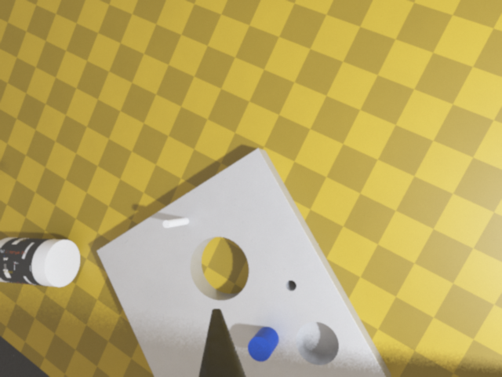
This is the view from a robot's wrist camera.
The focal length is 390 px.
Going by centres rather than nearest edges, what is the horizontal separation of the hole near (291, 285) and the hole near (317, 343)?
4.7 centimetres
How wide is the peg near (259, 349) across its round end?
1.8 centimetres
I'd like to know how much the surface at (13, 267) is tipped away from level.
6 deg
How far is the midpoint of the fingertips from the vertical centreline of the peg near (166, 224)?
7.9 centimetres
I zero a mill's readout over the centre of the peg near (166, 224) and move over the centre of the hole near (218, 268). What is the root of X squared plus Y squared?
5.0 centimetres
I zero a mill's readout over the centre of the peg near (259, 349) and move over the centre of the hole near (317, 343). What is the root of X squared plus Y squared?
3.9 centimetres
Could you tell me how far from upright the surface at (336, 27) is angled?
90 deg
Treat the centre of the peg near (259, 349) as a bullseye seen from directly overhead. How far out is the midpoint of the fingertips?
8.4 centimetres
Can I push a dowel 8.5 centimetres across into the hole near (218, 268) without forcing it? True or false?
false
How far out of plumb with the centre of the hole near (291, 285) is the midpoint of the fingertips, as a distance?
4.3 centimetres
